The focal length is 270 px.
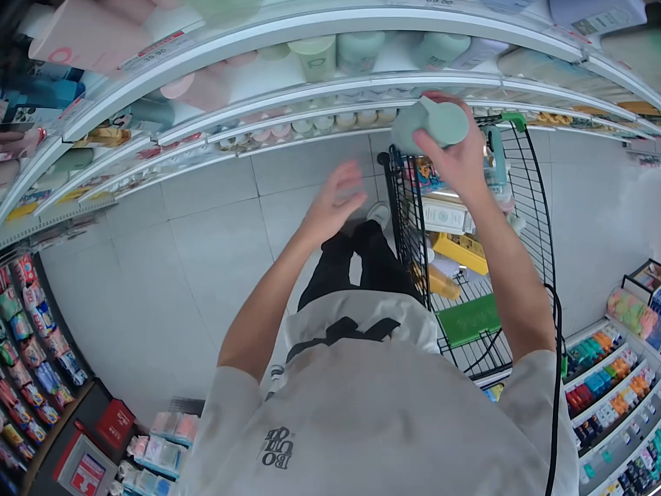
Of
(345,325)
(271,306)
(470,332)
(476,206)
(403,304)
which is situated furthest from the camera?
(470,332)

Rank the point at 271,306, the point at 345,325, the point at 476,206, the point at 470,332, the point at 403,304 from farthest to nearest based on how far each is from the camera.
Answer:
the point at 470,332 > the point at 403,304 > the point at 345,325 > the point at 271,306 > the point at 476,206

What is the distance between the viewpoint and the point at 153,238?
4.701 ft

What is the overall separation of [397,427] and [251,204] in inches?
51.57

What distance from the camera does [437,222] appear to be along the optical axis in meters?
0.686

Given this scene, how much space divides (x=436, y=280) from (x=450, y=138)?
2.228 ft

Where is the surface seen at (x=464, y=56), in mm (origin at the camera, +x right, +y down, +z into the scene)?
(258, -381, 373)

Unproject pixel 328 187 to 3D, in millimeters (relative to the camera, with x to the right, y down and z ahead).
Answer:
(-4, -96, 418)

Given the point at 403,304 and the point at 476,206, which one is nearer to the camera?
the point at 476,206

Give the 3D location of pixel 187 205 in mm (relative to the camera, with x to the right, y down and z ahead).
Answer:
(-820, -243, 1357)

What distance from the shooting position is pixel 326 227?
0.391 metres

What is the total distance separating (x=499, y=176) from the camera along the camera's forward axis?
2.006ft

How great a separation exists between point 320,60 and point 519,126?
535 mm

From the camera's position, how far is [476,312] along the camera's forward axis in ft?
2.709

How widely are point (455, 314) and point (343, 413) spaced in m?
0.736

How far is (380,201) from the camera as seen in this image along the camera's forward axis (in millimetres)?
1337

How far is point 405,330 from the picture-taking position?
0.489 m

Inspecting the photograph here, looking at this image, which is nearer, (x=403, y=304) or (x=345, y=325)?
(x=345, y=325)

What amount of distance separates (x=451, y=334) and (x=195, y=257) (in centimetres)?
142.4

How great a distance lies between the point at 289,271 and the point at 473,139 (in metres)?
0.309

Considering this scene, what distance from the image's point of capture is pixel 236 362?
1.172 ft

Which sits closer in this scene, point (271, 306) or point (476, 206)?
point (476, 206)

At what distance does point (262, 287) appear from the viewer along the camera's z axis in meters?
0.381
